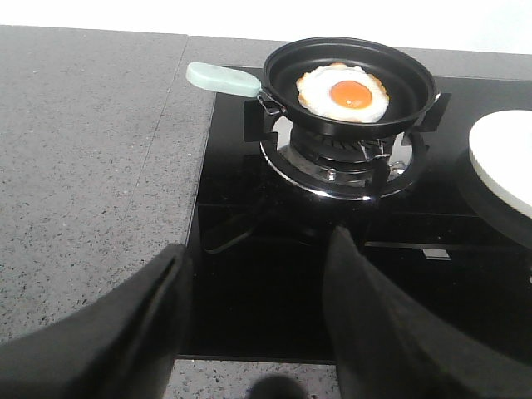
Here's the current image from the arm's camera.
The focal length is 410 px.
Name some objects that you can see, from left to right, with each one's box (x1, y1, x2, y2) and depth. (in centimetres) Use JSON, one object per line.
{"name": "black gas stove", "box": [187, 76, 532, 365], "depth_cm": 38.9}
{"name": "black frying pan", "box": [187, 37, 437, 141], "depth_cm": 41.5}
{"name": "fried egg", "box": [297, 62, 389, 123], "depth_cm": 39.7}
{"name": "white plate", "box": [470, 110, 532, 218], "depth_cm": 46.4}

